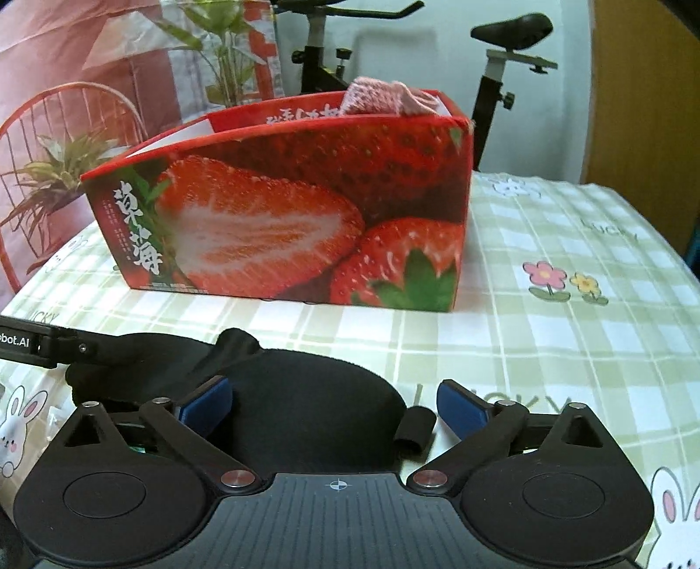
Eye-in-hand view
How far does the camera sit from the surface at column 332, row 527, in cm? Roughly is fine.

5

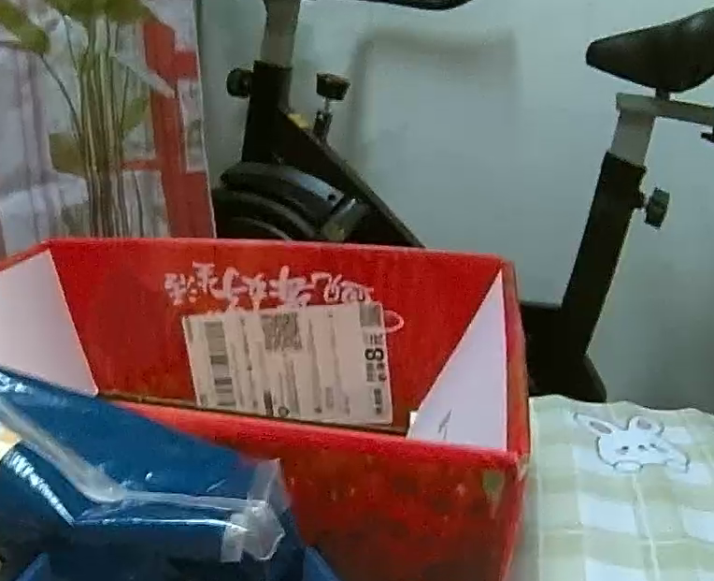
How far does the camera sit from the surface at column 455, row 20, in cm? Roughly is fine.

125

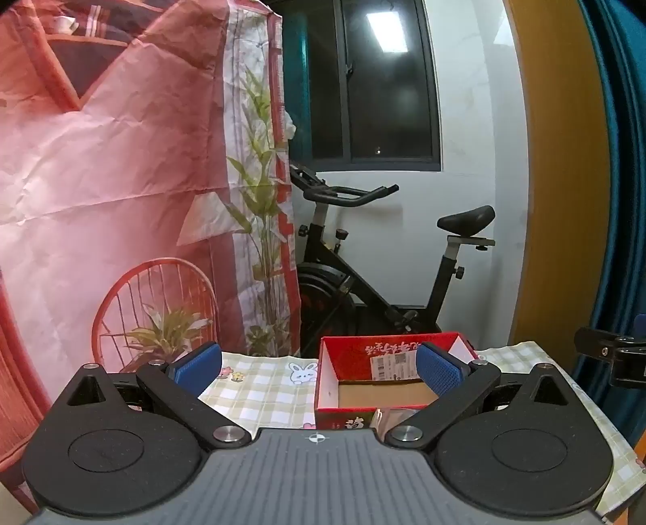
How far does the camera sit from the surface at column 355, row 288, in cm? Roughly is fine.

134

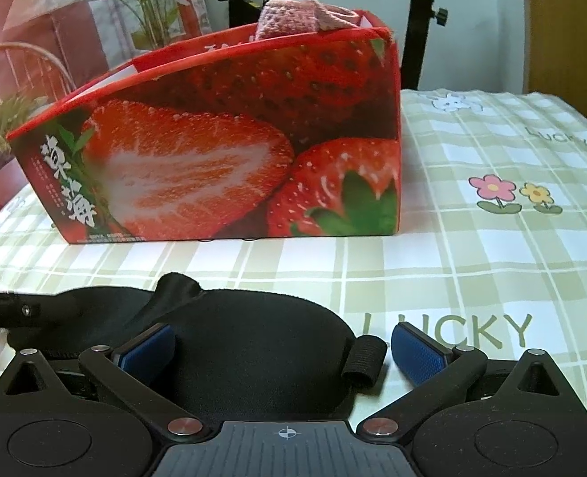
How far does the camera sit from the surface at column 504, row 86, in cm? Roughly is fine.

85

